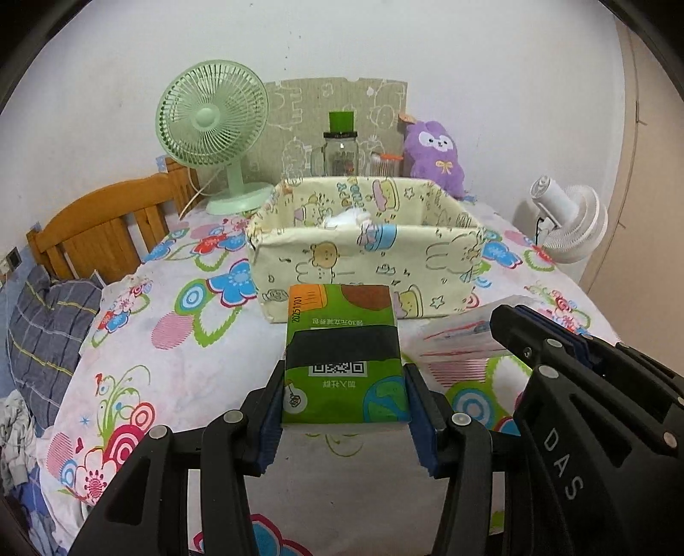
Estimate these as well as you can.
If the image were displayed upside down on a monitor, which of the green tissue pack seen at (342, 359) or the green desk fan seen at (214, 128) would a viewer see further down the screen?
the green desk fan
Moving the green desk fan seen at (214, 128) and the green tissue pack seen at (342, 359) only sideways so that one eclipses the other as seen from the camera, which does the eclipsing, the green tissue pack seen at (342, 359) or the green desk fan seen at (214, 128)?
the green tissue pack
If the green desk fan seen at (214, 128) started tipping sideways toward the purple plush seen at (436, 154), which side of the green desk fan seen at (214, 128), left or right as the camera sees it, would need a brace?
right
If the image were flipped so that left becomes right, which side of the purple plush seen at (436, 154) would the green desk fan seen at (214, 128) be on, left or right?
right
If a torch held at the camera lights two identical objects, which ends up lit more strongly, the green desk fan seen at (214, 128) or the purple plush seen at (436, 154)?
the green desk fan
